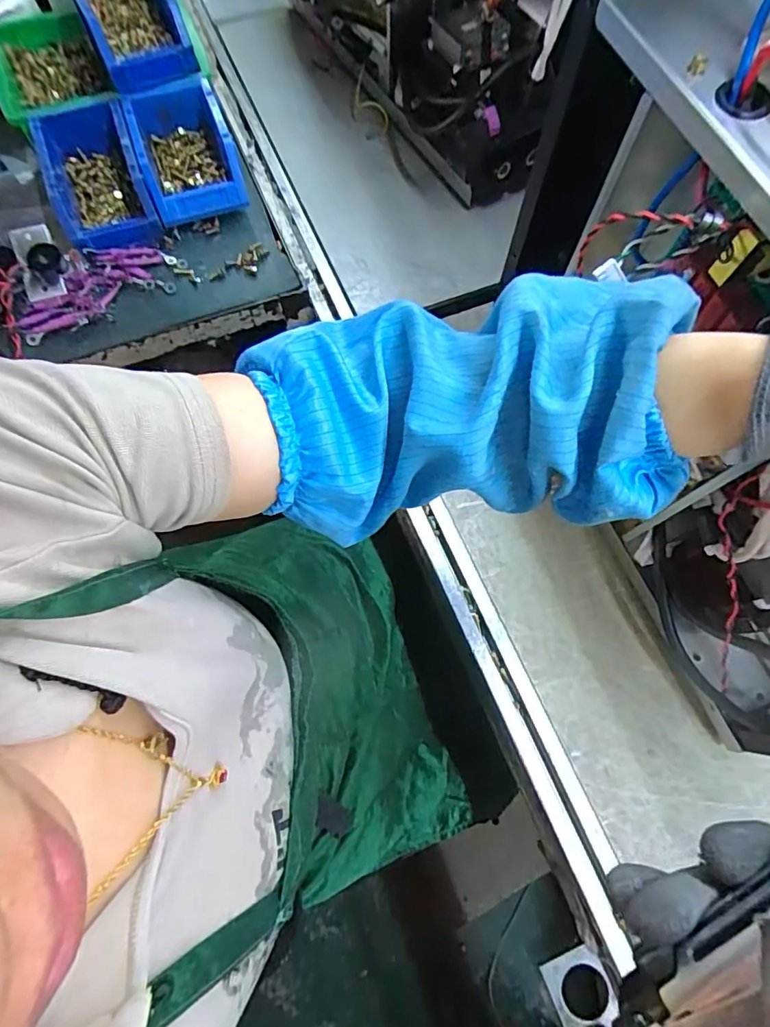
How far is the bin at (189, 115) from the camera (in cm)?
62.4
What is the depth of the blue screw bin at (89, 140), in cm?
61.2
